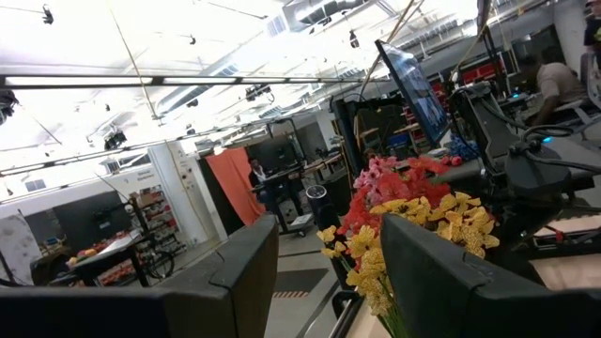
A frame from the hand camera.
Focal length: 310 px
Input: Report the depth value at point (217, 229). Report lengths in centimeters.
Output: Around 577.6 cm.
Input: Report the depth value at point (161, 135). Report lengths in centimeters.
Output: Around 554.9 cm.
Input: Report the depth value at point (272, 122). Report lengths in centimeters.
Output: Around 548.8 cm.
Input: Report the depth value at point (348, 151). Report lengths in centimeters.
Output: Around 124.5 cm.
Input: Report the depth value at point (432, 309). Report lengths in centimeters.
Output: Around 7.2 cm.
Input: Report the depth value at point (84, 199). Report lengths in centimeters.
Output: Around 271.9 cm.
